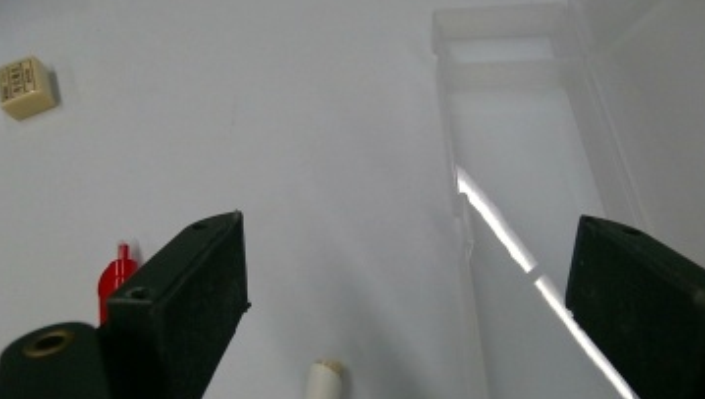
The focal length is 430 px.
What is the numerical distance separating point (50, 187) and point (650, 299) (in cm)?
25.6

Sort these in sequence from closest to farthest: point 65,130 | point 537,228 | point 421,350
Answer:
point 421,350 → point 537,228 → point 65,130

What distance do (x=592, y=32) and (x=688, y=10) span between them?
0.201ft

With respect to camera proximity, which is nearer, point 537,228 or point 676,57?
point 537,228

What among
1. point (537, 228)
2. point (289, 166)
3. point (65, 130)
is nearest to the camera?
point (537, 228)

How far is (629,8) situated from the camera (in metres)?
0.251

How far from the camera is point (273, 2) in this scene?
279 mm

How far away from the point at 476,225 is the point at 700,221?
98 millimetres

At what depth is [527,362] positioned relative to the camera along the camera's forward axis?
0.162 meters

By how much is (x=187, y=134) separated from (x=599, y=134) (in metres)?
0.213

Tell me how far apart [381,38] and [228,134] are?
0.351ft

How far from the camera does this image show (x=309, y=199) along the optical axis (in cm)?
20.5

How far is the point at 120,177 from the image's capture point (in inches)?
8.67

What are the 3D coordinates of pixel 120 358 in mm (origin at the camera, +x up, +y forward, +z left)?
(-24, 64, 35)

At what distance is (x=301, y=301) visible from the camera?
7.12 inches

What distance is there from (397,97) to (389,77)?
15 mm

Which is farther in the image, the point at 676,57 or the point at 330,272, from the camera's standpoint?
the point at 676,57

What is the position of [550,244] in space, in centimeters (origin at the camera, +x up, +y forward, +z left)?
(-2.0, 18.4, -8.7)

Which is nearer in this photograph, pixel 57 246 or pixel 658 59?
pixel 57 246

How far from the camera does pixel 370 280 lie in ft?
0.601

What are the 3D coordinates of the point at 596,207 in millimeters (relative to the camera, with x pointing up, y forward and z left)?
(-4, 191, -111)

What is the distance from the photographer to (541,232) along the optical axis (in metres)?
0.187

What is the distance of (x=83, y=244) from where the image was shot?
0.666 feet
